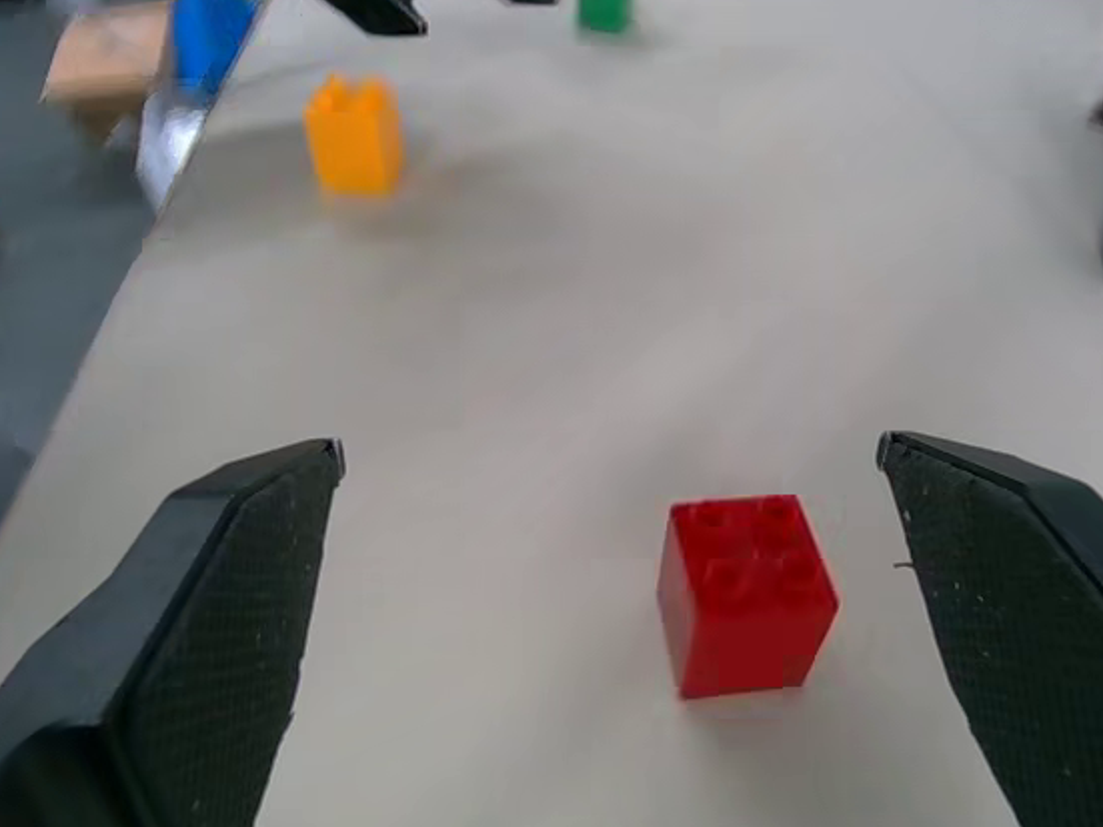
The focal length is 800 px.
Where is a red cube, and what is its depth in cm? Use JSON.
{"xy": [747, 589], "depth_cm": 16.9}
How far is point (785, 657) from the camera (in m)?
0.179
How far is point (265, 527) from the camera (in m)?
0.077
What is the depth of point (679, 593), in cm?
18.2
